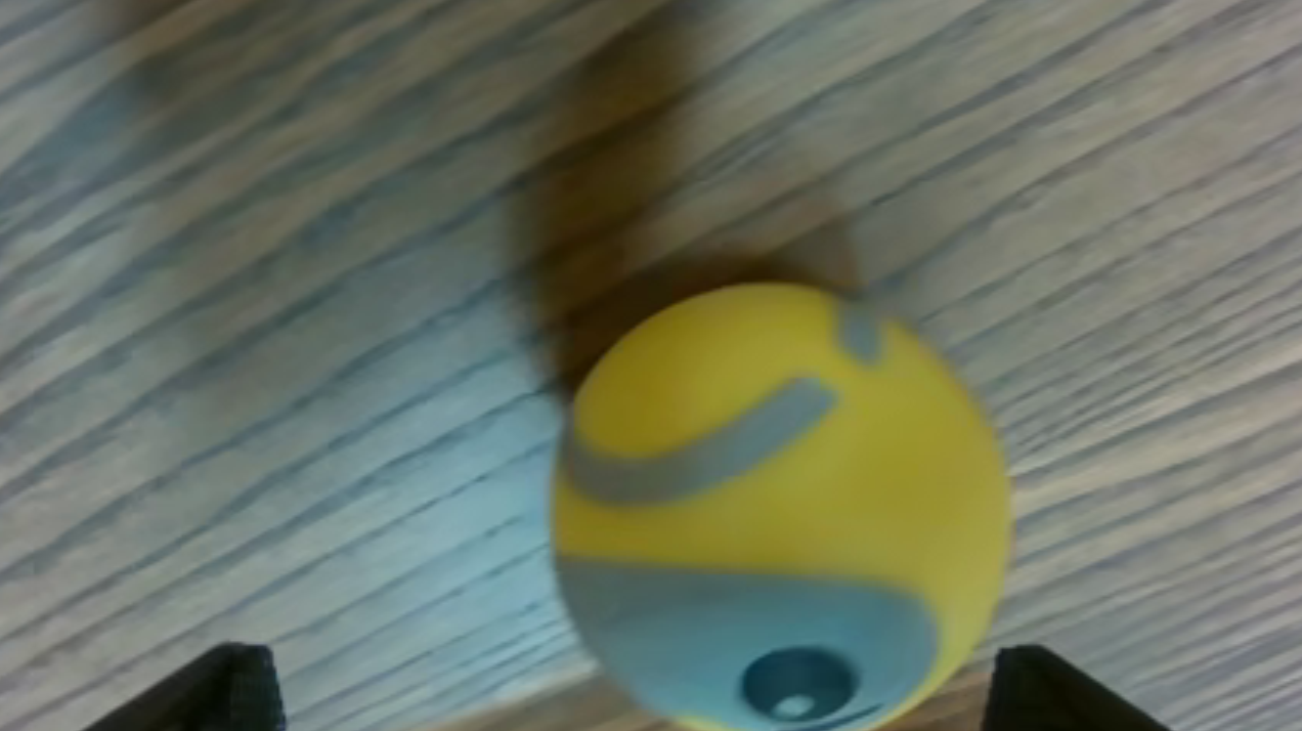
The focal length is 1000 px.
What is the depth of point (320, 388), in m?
0.146
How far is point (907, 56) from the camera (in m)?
0.136
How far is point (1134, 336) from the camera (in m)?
0.163
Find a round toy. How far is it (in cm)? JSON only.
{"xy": [784, 499], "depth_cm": 10.4}
